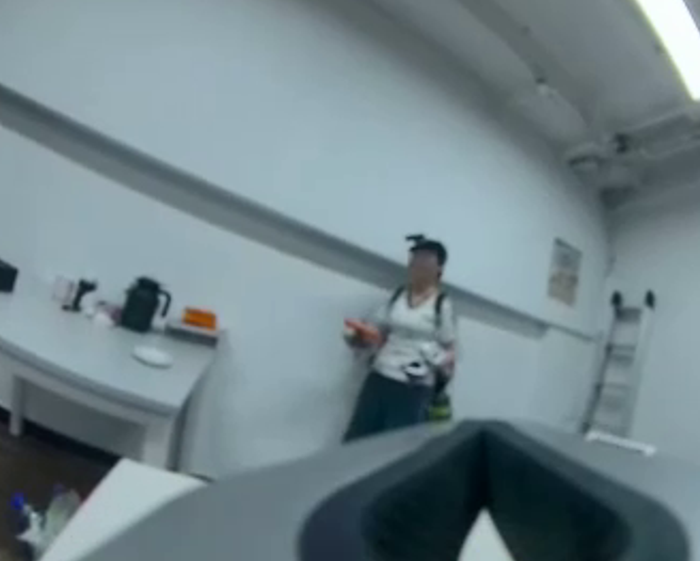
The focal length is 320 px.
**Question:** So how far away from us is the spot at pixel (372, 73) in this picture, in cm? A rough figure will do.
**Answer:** Looks like 188 cm.

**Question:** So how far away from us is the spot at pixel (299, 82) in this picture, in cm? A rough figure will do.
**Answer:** Looks like 176 cm.

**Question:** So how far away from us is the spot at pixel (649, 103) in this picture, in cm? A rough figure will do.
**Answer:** Looks like 158 cm.

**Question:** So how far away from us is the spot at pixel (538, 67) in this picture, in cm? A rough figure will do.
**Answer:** Looks like 172 cm.

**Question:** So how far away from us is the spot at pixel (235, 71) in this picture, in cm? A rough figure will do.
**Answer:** Looks like 166 cm.

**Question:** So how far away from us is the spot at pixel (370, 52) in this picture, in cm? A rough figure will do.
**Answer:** Looks like 187 cm.

